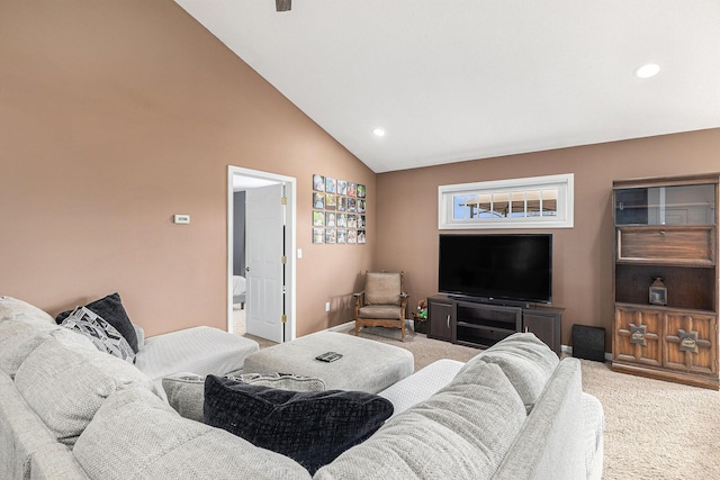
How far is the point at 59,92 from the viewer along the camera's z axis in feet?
8.47

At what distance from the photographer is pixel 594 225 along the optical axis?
12.8ft

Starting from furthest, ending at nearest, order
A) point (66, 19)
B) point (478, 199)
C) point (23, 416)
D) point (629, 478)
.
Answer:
1. point (478, 199)
2. point (66, 19)
3. point (629, 478)
4. point (23, 416)

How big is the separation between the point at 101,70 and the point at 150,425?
3.11m

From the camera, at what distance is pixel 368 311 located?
15.0 feet

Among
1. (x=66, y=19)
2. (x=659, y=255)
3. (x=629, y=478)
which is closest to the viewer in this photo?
(x=629, y=478)

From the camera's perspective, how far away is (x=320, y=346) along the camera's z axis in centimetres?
268

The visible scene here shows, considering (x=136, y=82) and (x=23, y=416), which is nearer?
(x=23, y=416)

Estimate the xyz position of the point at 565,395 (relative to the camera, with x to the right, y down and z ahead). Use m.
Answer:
(0.59, 0.45, 1.01)

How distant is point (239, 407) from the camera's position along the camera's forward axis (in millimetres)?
924

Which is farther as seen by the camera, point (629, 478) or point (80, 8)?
point (80, 8)

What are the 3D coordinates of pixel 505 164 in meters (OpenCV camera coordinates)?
(1.90, -0.98, 4.53)

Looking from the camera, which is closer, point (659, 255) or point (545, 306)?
point (659, 255)

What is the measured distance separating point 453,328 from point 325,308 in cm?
172

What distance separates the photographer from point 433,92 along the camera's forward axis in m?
3.66

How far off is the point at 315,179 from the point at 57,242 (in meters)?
2.74

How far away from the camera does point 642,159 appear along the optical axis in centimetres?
368

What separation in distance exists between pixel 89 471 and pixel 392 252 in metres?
4.90

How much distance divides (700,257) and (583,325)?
4.12ft

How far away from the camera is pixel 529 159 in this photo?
4359 millimetres

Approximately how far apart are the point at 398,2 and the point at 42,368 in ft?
10.4

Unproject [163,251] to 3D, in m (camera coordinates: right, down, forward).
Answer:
(-1.79, 0.10, 3.17)

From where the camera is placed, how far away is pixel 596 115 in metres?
3.52
